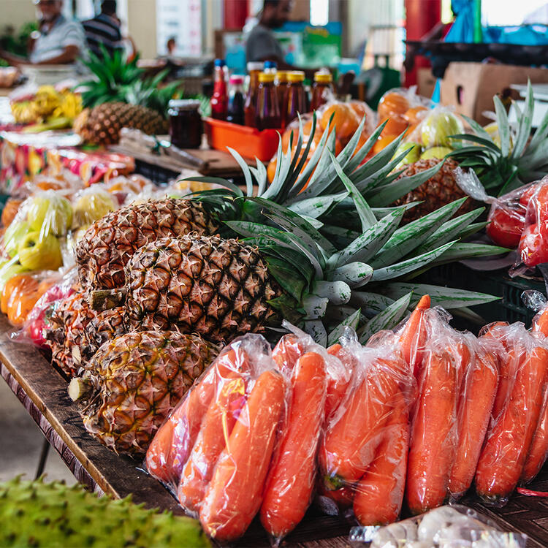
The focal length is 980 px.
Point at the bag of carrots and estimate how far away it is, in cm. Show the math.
Location: (368, 433)
Endpoints: (359, 521), (383, 334)
Size in the image = √((383 - 359)² + (521 - 334)²) = 189 px
True size ≈ 22.0 cm
Depth = focal length · true size / size in the image = 980 · 22.0 / 189 = 114.1 cm
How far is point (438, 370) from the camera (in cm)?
115.6
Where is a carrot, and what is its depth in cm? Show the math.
Location: (297, 450)
Endpoints: (278, 538), (317, 354)
Size in the image = √((317 - 278)² + (538 - 354)²) = 188 px
True size ≈ 21.7 cm
Depth = focal length · true size / size in the image = 980 · 21.7 / 188 = 113.1 cm
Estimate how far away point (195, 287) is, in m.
1.302
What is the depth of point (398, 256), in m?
1.371
